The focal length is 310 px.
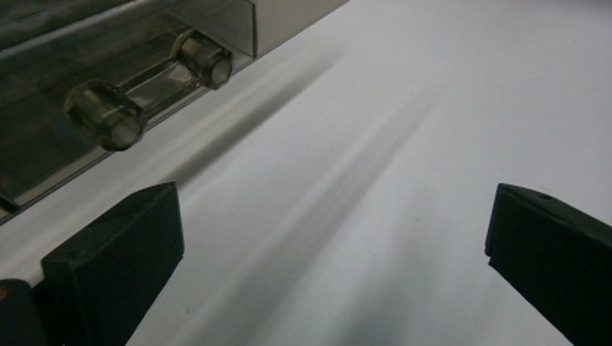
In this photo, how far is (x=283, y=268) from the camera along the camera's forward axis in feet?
0.420

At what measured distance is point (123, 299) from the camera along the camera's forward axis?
0.063m

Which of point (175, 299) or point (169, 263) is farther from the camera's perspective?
point (175, 299)

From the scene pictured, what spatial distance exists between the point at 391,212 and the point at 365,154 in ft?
0.118

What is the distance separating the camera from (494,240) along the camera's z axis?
0.078 meters

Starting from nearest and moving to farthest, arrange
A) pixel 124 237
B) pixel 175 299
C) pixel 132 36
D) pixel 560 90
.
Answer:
pixel 124 237 < pixel 175 299 < pixel 132 36 < pixel 560 90

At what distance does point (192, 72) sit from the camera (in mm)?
72

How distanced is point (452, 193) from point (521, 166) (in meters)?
0.048

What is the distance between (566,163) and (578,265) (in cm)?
14.4

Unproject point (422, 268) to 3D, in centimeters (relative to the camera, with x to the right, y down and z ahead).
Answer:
(4.9, 4.1, 13.1)

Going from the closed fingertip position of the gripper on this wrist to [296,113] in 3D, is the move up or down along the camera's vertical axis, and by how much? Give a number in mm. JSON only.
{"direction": "up", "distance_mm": 42}

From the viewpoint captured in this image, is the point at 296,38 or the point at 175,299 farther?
the point at 296,38

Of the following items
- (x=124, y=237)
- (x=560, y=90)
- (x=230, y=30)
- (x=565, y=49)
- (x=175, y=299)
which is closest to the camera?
(x=124, y=237)

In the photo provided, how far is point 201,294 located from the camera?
0.395 ft

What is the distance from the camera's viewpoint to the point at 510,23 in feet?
0.867

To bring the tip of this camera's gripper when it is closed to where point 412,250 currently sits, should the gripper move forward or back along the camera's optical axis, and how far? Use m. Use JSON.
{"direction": "forward", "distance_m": 0.023}

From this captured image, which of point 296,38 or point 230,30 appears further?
point 296,38

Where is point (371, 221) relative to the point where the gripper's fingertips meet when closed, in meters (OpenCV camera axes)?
(0.020, 0.016, 0.031)

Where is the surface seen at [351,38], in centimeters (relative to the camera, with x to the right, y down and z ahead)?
(3.6, -10.3, 23.8)

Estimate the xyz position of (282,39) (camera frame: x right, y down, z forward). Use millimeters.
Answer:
(-17, -98, 231)

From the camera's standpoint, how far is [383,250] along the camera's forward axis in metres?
0.135

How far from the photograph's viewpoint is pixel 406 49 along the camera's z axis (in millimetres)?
231

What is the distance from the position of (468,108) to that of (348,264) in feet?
0.429

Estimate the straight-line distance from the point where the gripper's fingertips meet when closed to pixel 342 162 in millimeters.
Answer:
53

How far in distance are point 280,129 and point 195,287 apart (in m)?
0.093

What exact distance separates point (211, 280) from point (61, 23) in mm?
115

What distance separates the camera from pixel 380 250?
135 millimetres
